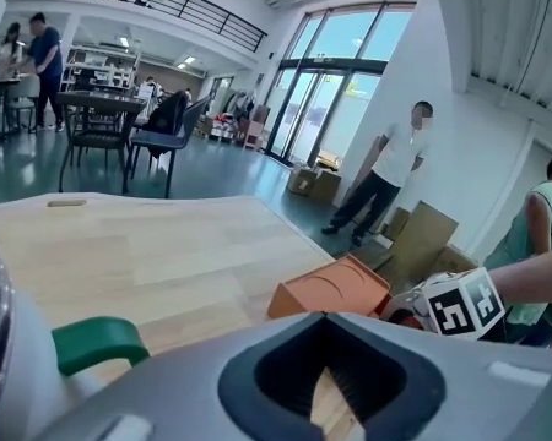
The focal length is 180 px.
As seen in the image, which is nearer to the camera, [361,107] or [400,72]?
[400,72]

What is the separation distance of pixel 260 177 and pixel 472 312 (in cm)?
282.4

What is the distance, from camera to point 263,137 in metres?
4.54

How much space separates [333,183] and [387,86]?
1.72 metres

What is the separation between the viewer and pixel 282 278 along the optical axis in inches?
16.88

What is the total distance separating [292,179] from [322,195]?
0.50 m

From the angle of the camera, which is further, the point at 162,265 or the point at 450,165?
the point at 450,165

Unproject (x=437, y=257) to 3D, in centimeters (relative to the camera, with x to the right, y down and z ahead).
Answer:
(194.9, 47.6, 170.7)

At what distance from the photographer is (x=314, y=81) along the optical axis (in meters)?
3.37

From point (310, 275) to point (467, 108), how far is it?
2.86 metres

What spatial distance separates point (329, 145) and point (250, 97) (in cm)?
261.4

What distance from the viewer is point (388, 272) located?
1792mm

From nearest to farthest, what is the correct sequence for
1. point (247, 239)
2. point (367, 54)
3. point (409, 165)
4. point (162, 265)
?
1. point (162, 265)
2. point (247, 239)
3. point (409, 165)
4. point (367, 54)

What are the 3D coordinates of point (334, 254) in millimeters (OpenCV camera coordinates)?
(503, 301, 1554)

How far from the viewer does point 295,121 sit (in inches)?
149.60

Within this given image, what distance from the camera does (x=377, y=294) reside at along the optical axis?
34.7 centimetres

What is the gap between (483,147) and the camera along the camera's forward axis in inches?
49.00

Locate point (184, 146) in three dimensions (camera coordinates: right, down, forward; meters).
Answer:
(-0.661, -0.515, 1.263)

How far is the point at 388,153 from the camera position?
4.646ft

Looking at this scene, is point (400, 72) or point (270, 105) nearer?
point (400, 72)

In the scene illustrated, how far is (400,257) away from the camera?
6.730 ft

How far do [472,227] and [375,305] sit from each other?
2406 mm

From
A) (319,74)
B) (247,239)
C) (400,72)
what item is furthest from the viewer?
(319,74)
